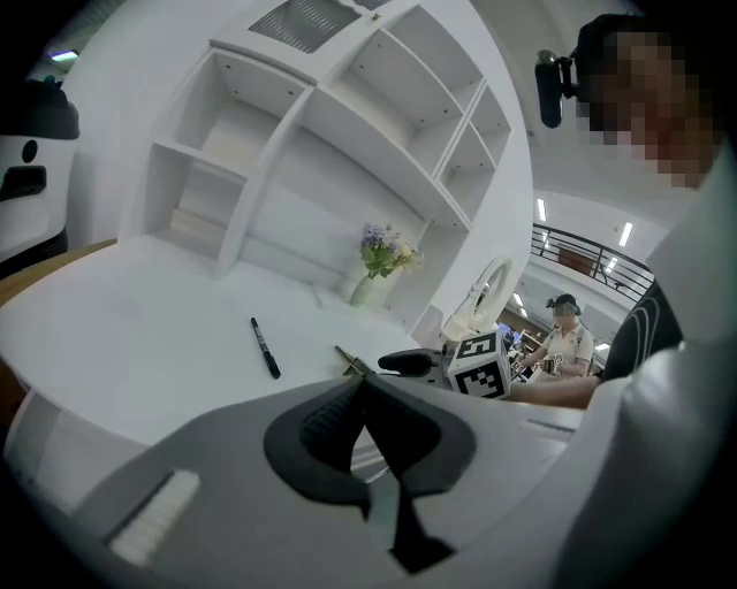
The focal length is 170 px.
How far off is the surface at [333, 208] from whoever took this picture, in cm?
61.1 centimetres
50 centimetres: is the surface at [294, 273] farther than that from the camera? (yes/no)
Yes
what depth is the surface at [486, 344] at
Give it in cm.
19.1 centimetres
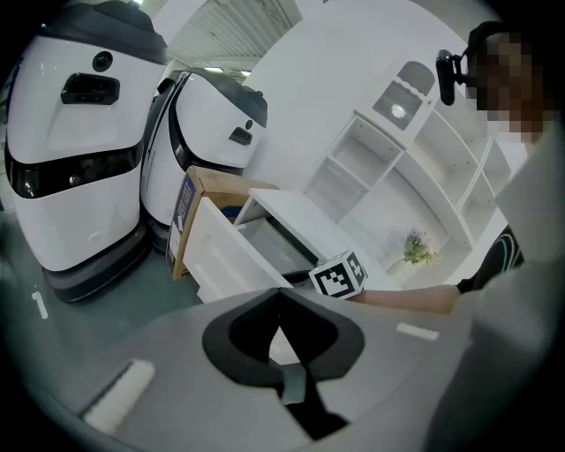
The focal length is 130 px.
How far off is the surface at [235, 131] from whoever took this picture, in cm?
55.2 centimetres
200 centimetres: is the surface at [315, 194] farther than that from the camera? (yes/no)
No
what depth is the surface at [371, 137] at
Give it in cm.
53.5 centimetres
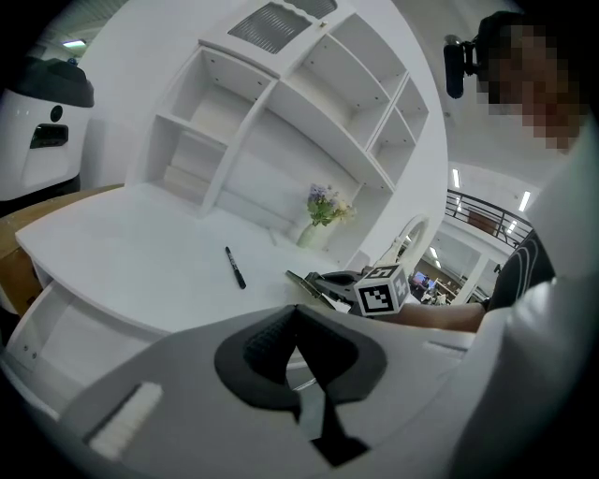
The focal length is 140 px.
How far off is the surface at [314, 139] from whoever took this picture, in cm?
60.9 centimetres
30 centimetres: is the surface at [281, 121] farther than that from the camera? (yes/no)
Yes
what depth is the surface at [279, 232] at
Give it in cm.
74.8 centimetres
